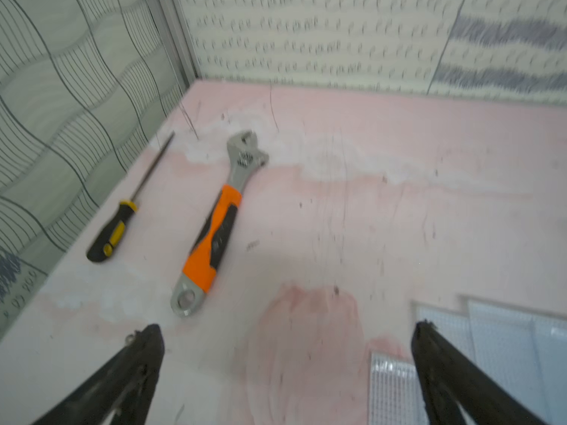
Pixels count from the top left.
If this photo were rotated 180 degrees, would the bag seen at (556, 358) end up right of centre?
no
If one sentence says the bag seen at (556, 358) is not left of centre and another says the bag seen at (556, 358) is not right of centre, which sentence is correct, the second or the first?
the first
